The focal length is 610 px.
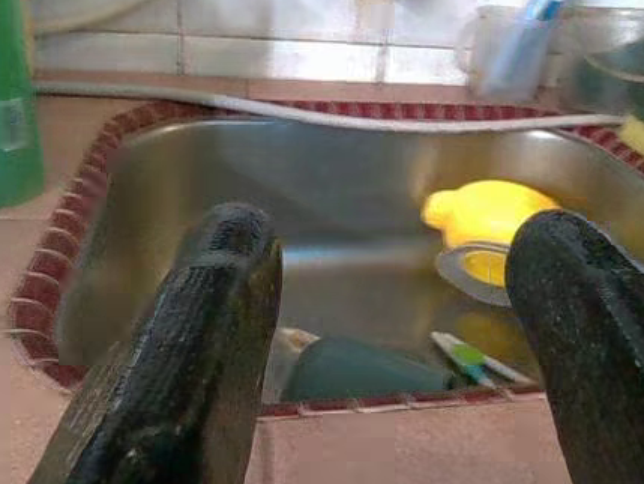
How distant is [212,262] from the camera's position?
0.270 feet

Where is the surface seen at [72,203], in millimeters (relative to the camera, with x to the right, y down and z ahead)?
(-135, -21, 335)

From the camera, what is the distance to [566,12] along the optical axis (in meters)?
0.511

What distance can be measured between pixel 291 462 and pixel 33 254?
0.546ft

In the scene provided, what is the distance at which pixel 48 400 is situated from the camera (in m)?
0.213

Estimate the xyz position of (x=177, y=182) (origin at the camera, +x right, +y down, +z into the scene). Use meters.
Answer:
(-0.112, -0.047, 0.478)

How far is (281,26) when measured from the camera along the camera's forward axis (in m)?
0.535

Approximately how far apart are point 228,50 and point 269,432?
412 mm

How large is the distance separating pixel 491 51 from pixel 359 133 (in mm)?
144

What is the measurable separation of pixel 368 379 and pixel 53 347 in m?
0.182

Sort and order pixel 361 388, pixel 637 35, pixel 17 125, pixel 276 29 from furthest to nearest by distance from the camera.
pixel 276 29 > pixel 637 35 > pixel 361 388 > pixel 17 125

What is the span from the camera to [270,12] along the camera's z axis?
528 millimetres

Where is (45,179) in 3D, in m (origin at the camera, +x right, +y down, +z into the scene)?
(-0.154, -0.035, 0.345)

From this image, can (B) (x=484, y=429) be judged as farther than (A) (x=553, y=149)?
No

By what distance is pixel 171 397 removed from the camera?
6.3 cm

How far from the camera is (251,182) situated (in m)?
0.513

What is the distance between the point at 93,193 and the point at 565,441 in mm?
321

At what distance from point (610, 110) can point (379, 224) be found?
222mm

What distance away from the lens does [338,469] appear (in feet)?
0.645

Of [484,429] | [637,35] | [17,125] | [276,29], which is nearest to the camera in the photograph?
[484,429]

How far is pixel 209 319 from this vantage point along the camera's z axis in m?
0.071

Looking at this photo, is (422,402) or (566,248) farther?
(422,402)

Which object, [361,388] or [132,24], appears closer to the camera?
[361,388]
